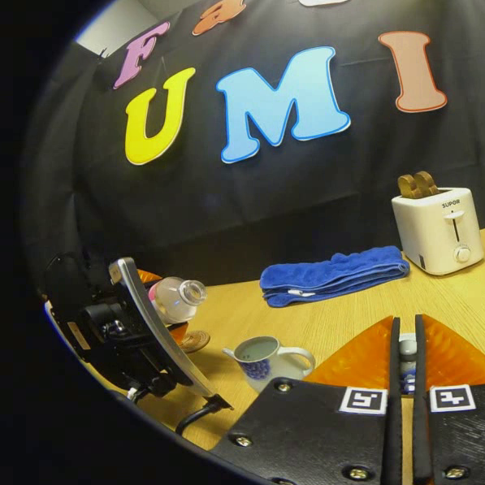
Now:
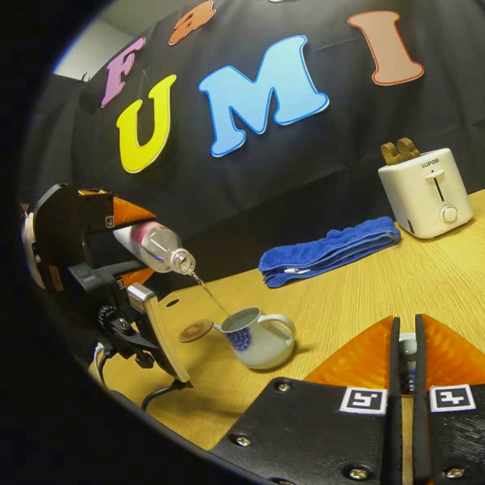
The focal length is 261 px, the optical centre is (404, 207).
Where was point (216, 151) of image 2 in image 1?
[227, 157]
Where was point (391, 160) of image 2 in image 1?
[409, 193]
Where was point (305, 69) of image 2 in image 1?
[330, 84]
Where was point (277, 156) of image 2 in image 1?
[290, 171]
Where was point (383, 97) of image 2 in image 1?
[404, 123]
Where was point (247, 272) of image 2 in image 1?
[244, 283]
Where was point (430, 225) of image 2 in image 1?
[442, 263]
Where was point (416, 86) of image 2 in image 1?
[437, 116]
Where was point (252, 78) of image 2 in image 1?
[273, 85]
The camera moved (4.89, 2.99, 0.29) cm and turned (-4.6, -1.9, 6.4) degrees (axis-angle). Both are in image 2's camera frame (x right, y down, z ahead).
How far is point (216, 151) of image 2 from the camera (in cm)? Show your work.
Match in image 1: (227, 157)
Lens distortion: too large to triangulate
Estimated depth: about 57.7 cm
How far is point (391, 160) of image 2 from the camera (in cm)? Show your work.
Match in image 1: (409, 193)
Lens distortion: too large to triangulate
Estimated depth: about 54.9 cm
